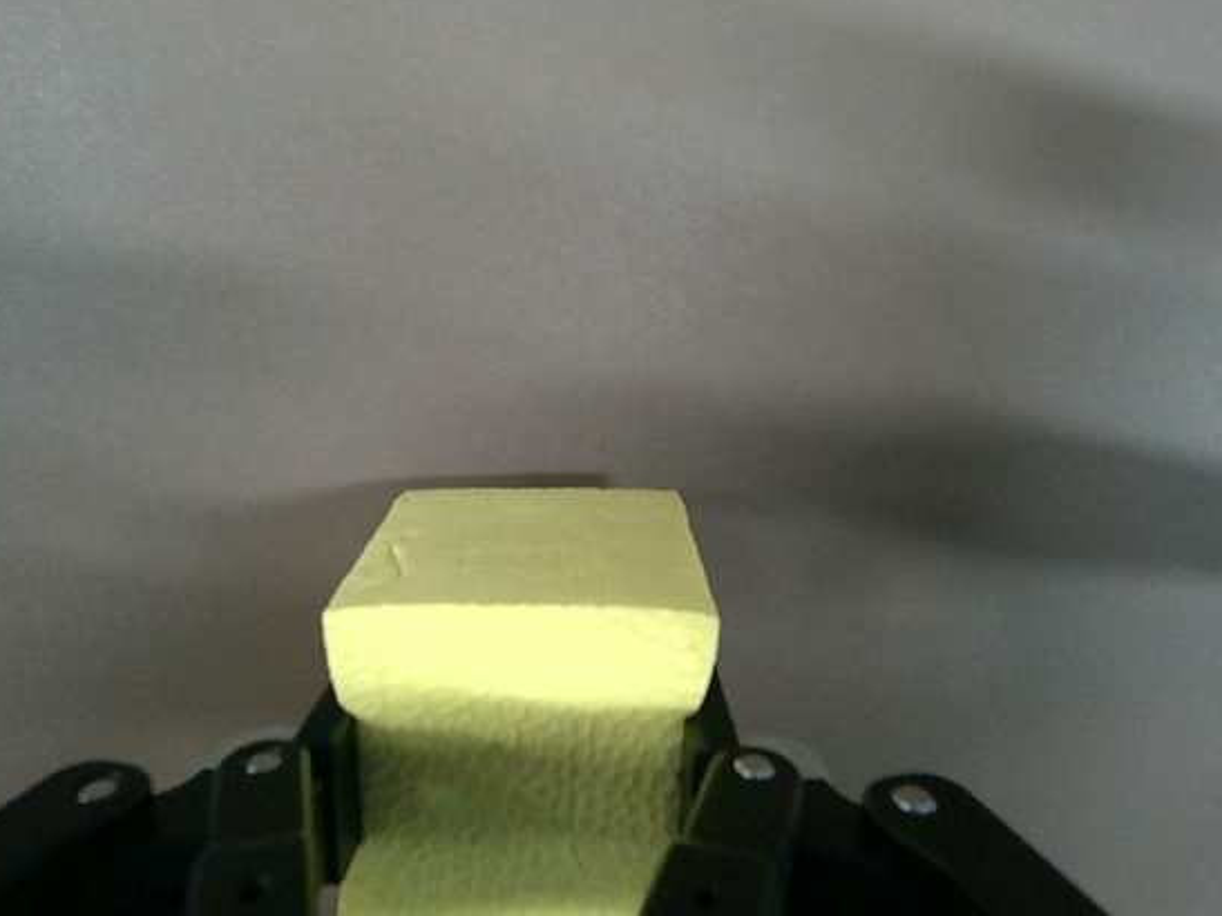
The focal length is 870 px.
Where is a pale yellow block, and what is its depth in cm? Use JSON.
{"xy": [521, 637], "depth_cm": 12.3}
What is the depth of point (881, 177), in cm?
21.2
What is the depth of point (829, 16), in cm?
20.5
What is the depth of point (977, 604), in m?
0.232
